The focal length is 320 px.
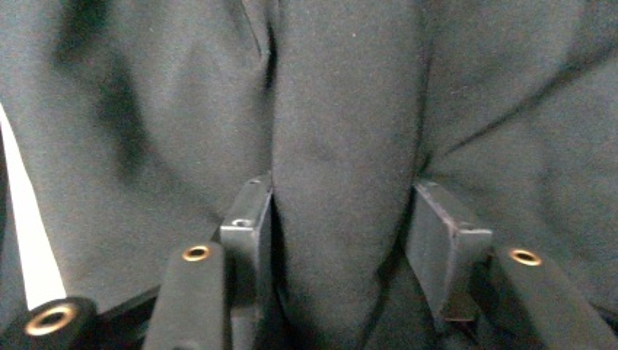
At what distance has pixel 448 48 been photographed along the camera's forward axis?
0.313 ft

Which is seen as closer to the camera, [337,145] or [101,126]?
[337,145]

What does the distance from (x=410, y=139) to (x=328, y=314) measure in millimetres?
55

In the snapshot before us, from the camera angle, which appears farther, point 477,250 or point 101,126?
point 101,126

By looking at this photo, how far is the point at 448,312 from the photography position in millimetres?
80

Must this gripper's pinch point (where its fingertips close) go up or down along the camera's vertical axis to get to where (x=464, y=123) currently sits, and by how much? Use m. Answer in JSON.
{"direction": "up", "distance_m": 0.025}

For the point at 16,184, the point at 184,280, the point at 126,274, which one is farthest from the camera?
the point at 16,184

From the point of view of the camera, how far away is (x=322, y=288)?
0.296 feet

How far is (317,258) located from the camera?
90 mm

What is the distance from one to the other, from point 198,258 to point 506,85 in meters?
0.10

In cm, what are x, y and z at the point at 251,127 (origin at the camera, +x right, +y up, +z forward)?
(-1.9, 1.6, 10.6)

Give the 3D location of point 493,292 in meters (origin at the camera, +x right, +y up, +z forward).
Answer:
(0.040, -0.025, 0.068)

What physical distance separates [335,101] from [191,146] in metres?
0.06

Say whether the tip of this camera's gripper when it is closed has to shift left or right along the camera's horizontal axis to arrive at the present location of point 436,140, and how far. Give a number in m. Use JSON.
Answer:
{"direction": "right", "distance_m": 0.034}

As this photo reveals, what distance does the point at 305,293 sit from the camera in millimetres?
91

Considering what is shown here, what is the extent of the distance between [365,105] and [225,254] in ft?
0.17

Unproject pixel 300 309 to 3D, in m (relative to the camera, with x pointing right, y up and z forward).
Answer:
(-0.002, -0.039, 0.092)

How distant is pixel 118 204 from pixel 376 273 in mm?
90

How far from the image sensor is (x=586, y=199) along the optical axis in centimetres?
9.3

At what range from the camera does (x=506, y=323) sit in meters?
0.06

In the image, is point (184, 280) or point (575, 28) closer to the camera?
point (184, 280)

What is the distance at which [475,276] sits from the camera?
2.92 inches

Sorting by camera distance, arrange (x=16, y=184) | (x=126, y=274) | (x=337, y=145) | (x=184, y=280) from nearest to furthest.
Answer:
1. (x=184, y=280)
2. (x=337, y=145)
3. (x=126, y=274)
4. (x=16, y=184)

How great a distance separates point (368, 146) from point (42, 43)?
0.383ft

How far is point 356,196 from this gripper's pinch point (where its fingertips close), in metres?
0.03

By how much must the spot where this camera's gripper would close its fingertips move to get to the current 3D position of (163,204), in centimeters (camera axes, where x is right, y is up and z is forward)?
(-6.0, -0.2, 0.0)

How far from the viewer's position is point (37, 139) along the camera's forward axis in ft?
0.42
